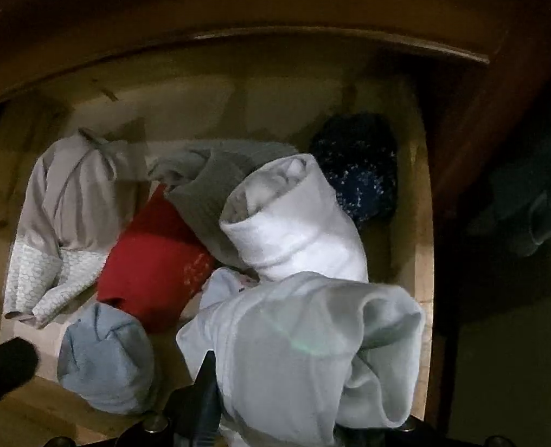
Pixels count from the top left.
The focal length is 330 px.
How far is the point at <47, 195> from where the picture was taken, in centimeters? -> 23.1 centimeters.
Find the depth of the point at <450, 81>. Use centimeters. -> 15.4 centimeters.
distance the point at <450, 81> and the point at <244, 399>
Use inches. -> 7.2 inches.
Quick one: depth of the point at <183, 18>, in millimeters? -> 117 millimeters.
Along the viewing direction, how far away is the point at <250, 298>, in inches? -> 3.7 inches.
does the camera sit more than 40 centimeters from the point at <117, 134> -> No.
